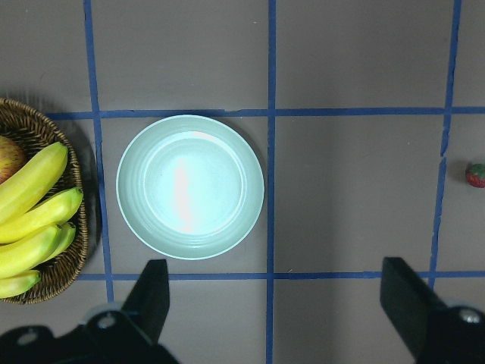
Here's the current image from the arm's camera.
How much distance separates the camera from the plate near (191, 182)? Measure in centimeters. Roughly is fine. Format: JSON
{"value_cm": 49}
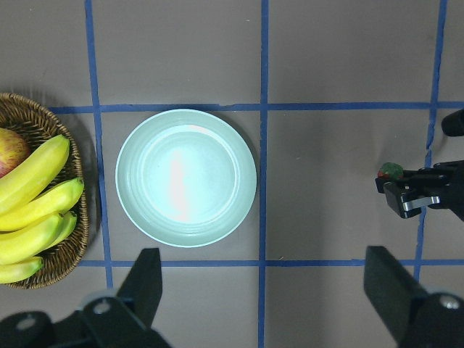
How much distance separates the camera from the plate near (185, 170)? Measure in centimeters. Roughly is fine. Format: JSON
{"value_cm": 49}
